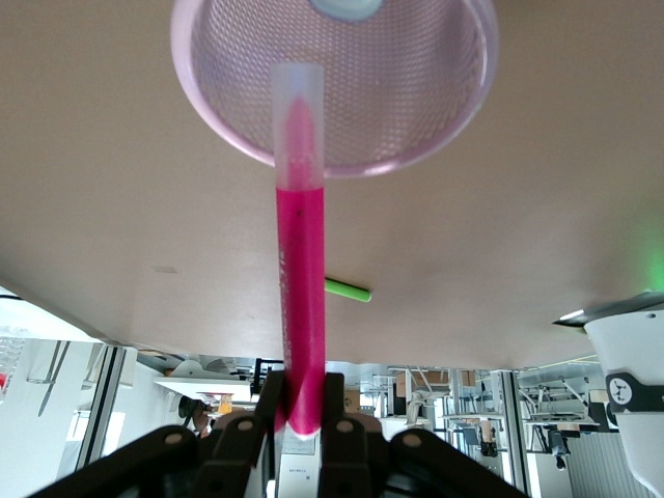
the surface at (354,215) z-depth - 0.381 metres
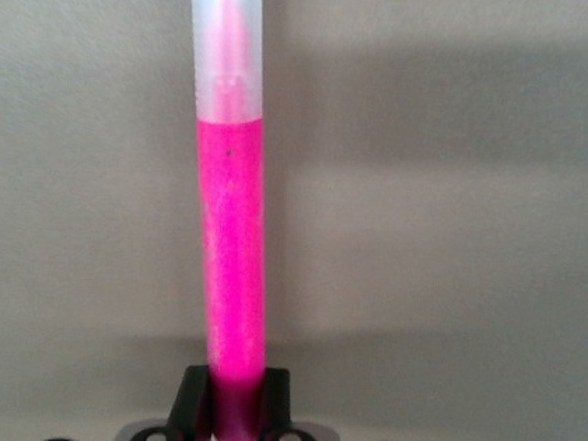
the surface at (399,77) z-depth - 0.139 metres
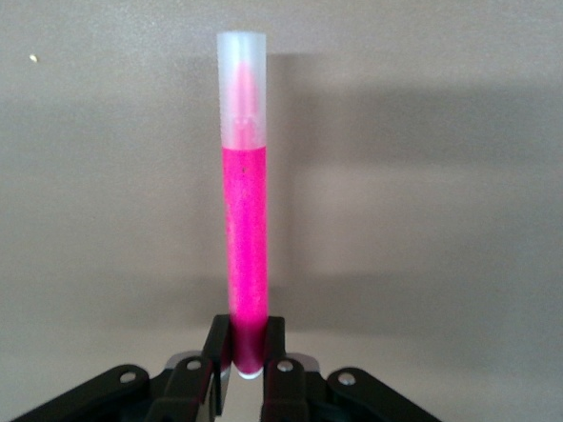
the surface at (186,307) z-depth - 0.192 metres
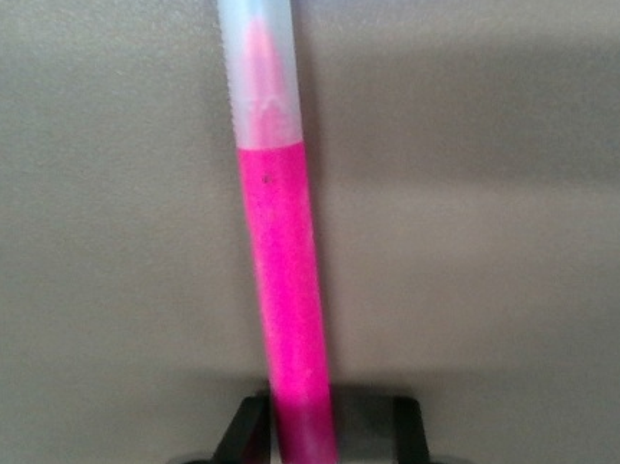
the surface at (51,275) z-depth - 0.156 metres
